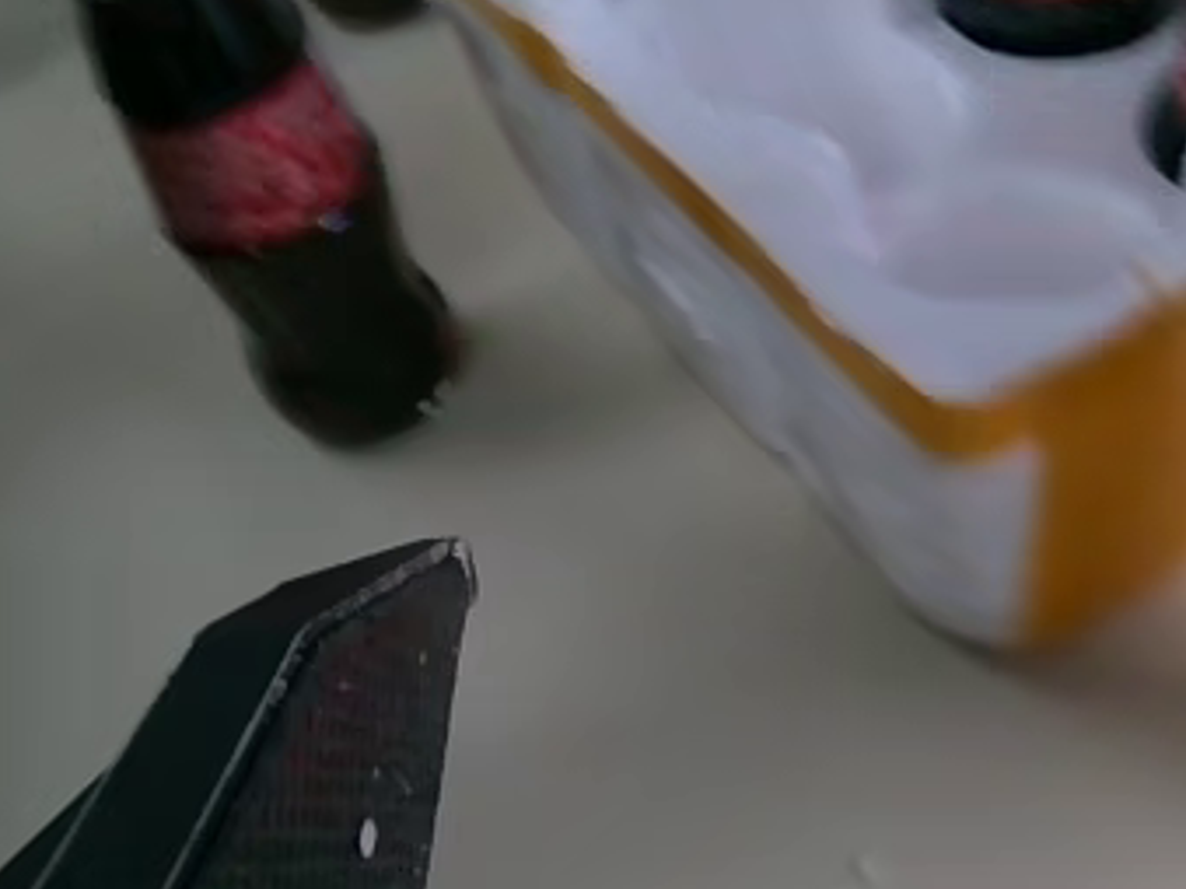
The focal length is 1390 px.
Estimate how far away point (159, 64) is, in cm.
29.3
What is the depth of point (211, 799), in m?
0.064
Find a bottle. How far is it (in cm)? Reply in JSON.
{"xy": [264, 173], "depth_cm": 30.9}
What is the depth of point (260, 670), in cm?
7.3
